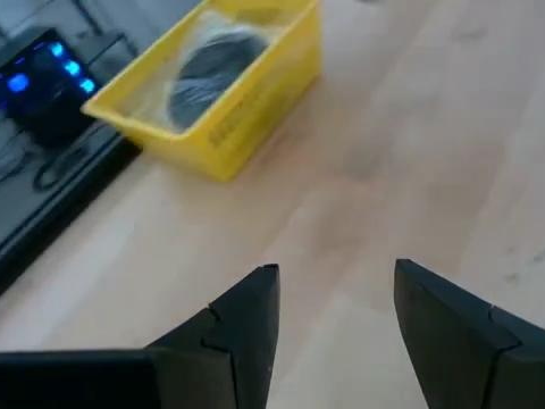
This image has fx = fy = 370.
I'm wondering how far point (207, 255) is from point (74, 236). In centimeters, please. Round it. Best guess: 12 centimeters.
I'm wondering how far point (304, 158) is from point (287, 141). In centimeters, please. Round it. Best guess: 2 centimeters.
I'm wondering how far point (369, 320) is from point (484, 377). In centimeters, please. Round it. Best guess: 12 centimeters.
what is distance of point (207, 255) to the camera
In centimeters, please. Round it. Around 23 centimeters.
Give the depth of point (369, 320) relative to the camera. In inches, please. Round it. I'd say 7 inches.
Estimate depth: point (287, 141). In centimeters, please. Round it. 27 centimeters or so.
